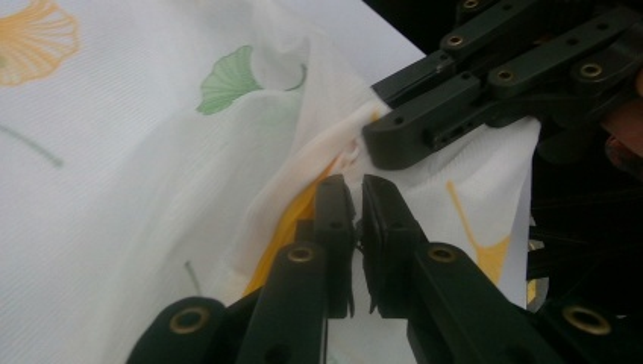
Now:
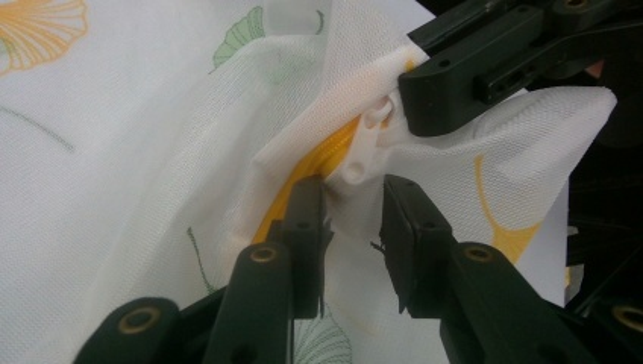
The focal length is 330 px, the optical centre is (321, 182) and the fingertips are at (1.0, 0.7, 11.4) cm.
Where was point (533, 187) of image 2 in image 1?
[493, 205]
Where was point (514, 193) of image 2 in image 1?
[482, 211]
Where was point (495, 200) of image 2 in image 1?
[465, 217]
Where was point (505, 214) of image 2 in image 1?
[479, 231]
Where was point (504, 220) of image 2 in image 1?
[479, 237]
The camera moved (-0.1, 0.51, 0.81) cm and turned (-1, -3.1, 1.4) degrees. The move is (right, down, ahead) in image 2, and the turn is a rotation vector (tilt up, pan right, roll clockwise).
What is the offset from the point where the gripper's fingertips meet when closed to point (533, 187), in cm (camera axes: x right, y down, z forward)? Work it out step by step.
In image 1: (493, 205)
Lens distortion: small
Corrected for the turn = (493, 205) rotated by (1, 3.1, -1.4) degrees = (517, 195)
Disparity in x = 517 - 533 = -16 px
Pixels from centre = 517 - 321 = 196 px
Depth = (focal length × move right - pixels from centre × move ahead) / disparity = (330 × (-0.1) - 196 × 0.81) / (-16) = (-33 - 158.76) / (-16) = -191.76 / (-16) = 12.0 cm
Right of the camera = (x - centre x) × depth / focal length = (533 - 321) × 12.0 / 330 = 7.7 cm
Down from the camera = (y - centre y) × depth / focal length = (187 - 182) × 12.0 / 330 = 0.2 cm
Offset = (right, down, depth) - fingertips = (7.7, 0.2, 12.0) - (1.0, 0.7, 11.4) = (6.7, -0.5, 0.6) cm
Between the fingers? no
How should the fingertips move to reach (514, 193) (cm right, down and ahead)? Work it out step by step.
In image 1: (482, 211)
Lens distortion: small
Corrected for the turn = (482, 211) rotated by (1, 3.1, -1.4) degrees = (505, 202)
Disparity in x = 505 - 514 = -9 px, too small to triangulate
Depth by eye ≈ 12.9 cm
Right of the camera = (x - centre x) × depth / focal length = (514 - 321) × 12.9 / 330 = 7.5 cm
Down from the camera = (y - centre y) × depth / focal length = (193 - 182) × 12.9 / 330 = 0.4 cm
Offset = (right, down, depth) - fingertips = (7.5, 0.4, 12.9) - (1.0, 0.7, 11.4) = (6.5, -0.3, 1.5) cm
Between the fingers? no
